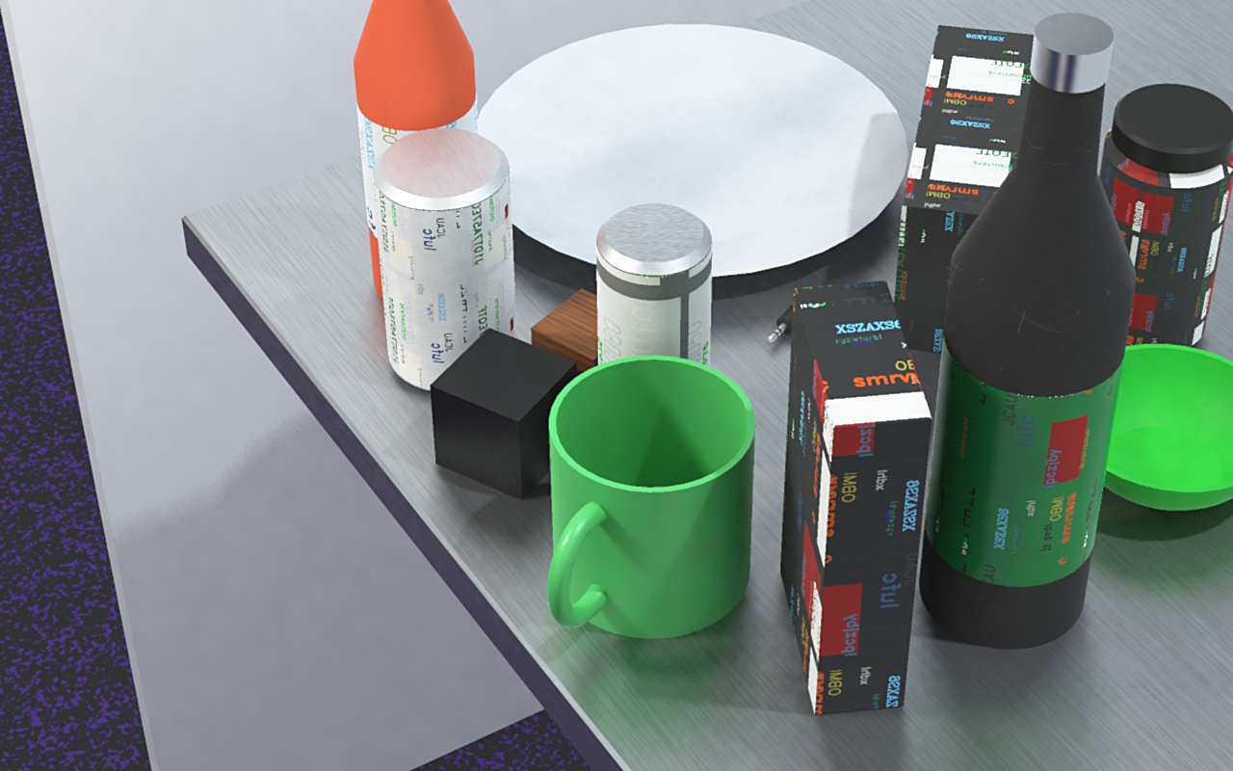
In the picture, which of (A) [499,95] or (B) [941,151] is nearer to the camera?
(B) [941,151]

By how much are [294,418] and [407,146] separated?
2.125 feet

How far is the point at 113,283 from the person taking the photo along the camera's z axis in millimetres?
1666

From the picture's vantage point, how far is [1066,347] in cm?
100.3

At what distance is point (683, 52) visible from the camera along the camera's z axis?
4.801 feet

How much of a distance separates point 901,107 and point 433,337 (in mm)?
363

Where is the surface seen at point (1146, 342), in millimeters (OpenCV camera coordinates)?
(268, -22, 1257)

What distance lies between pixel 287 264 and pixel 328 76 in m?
0.36

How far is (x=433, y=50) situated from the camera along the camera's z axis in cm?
121.0

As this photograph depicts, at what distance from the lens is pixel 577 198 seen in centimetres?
137.3

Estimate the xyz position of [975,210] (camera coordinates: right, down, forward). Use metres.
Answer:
(0.176, -0.086, 1.215)

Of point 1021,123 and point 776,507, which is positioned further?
point 1021,123

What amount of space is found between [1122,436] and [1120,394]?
21mm

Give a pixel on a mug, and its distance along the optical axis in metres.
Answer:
[650,533], 1.081 metres

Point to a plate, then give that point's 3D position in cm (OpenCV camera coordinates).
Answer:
(697, 141), at (4.6, -13.9, 141.3)

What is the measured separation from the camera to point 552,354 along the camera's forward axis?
119.8 centimetres

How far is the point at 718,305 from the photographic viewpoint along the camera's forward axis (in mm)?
1306

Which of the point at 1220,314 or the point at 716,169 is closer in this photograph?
the point at 1220,314

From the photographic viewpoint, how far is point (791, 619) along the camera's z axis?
1133 millimetres
